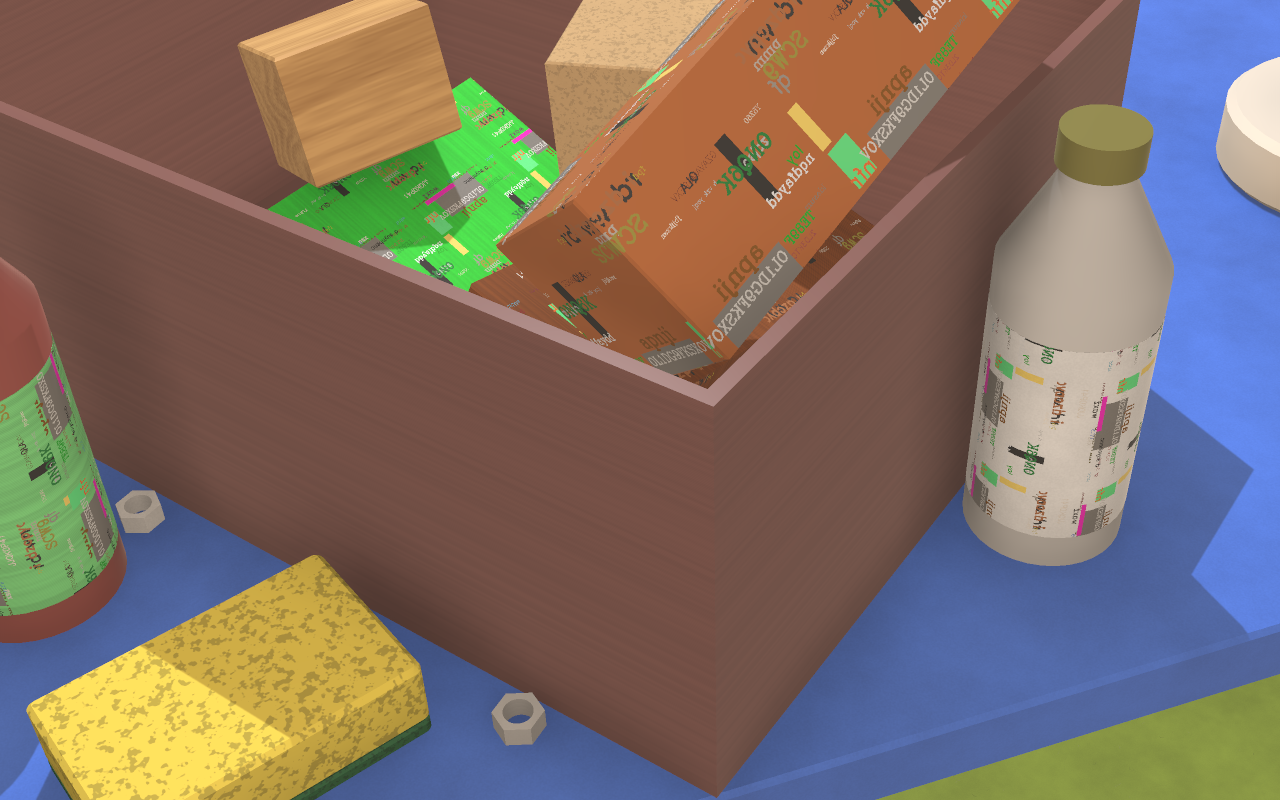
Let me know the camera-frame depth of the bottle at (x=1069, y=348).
54.4 cm.
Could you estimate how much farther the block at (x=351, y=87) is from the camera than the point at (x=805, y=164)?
19.2 cm.
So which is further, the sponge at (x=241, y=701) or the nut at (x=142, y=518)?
The nut.
